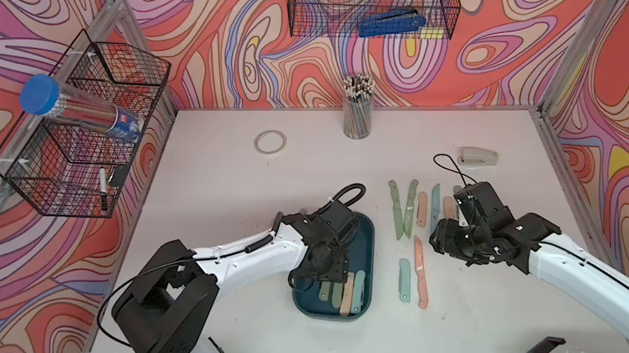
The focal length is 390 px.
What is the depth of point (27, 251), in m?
0.702
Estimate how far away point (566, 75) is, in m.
1.162
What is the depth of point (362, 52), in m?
1.121
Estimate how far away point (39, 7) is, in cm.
72.7
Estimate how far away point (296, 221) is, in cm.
64.0
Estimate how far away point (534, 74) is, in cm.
118.7
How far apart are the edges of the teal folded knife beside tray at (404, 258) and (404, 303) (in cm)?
9.8
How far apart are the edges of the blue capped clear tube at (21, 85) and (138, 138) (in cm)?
20.5
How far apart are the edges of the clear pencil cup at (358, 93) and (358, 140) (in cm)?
16.2
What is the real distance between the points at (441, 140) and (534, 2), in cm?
43.3
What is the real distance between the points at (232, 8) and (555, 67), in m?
0.941
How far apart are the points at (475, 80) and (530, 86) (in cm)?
18.5
